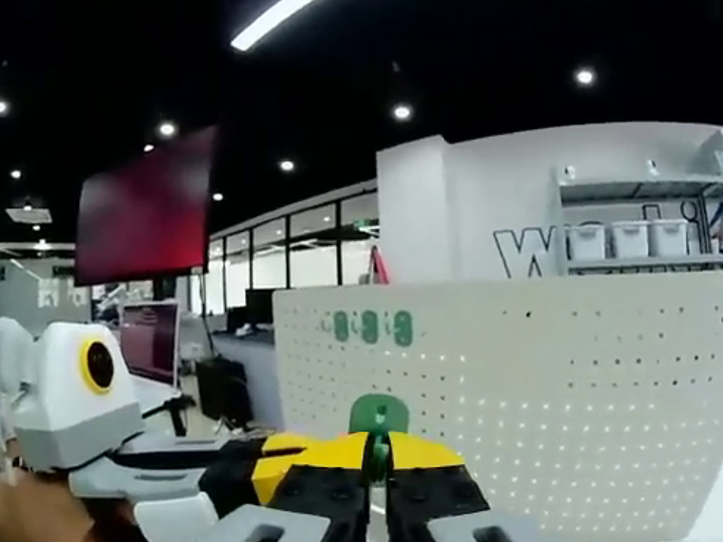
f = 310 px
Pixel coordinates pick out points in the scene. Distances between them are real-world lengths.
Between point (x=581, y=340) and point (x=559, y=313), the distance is 4 cm.
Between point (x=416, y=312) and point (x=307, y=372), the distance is 23 cm.
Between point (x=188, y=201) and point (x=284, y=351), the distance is 41 cm.
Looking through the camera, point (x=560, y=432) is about 26 cm away.
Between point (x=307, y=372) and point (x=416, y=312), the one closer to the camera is point (x=416, y=312).
